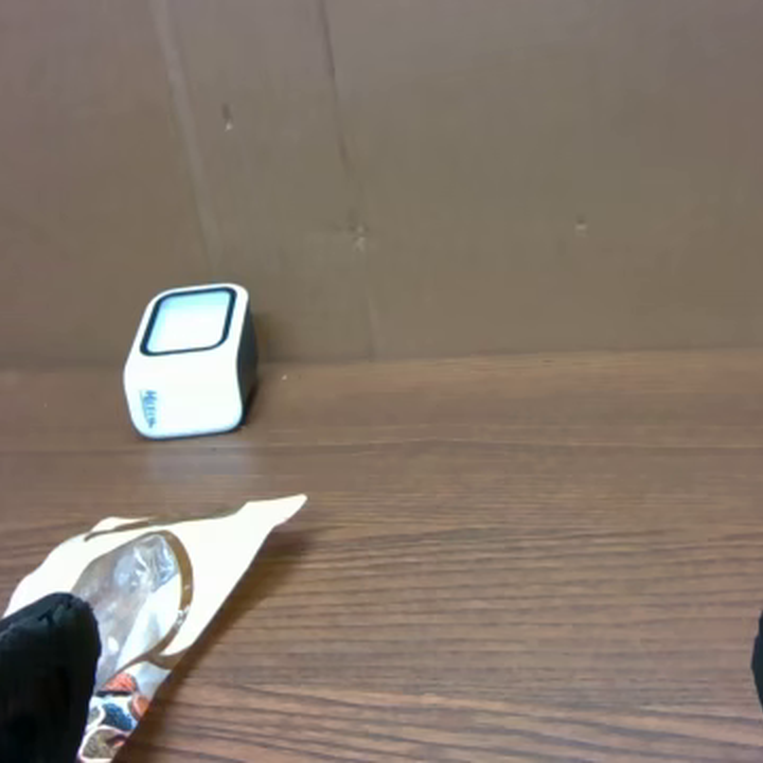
Should the TCP slide left or right to align with the packet at pixel (151,571)?
left
Would a 31 cm advance of the TCP along its approach vector fall short of the packet at pixel (151,571)?
no
